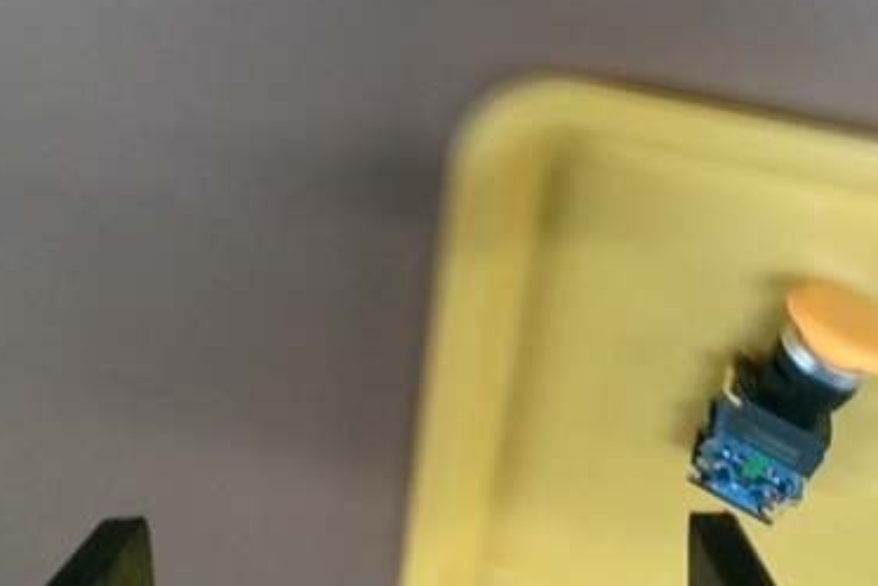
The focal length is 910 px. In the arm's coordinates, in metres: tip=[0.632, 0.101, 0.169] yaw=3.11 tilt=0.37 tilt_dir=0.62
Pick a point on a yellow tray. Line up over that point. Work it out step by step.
Yellow tray: pixel (629, 231)
Going straight down, the gripper lands at: (591, 213)
Error right in the image ≈ 0.013 m
Error up in the image ≈ -0.006 m
Image right, in the arm's axes = (cos(yaw), sin(yaw)) = (cos(3.11), sin(3.11)) = (-1.000, 0.032)
Image up, in the arm's axes = (-sin(yaw), cos(yaw)) = (-0.032, -1.000)
Move = error right · image right + error up · image up = 0.013 · (-1.000, 0.032) + (-0.006) · (-0.032, -1.000) = (-0.013, 0.006) m
New position = tip + move = (0.632, 0.101) + (-0.013, 0.006) = (0.619, 0.107) m
Length of the move = √((-0.013)² + 0.006²) = 0.014 m
Lined up to begin with (within 0.02 m)? 0.014 < 0.02, so yes
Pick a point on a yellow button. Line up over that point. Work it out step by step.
Yellow button: pixel (843, 330)
Going straight down, the gripper lands at: (591, 213)
Error right in the image ≈ 0.085 m
Error up in the image ≈ -0.026 m
Image right, in the arm's axes = (cos(yaw), sin(yaw)) = (cos(3.11), sin(3.11)) = (-1.000, 0.032)
Image up, in the arm's axes = (-sin(yaw), cos(yaw)) = (-0.032, -1.000)
Move = error right · image right + error up · image up = 0.085 · (-1.000, 0.032) + (-0.026) · (-0.032, -1.000) = (-0.084, 0.029) m
New position = tip + move = (0.632, 0.101) + (-0.084, 0.029) = (0.548, 0.130) m
Length of the move = √((-0.084)² + 0.029²) = 0.089 m
Lined up to begin with (within 0.02 m)? 0.089 ≥ 0.02, so no
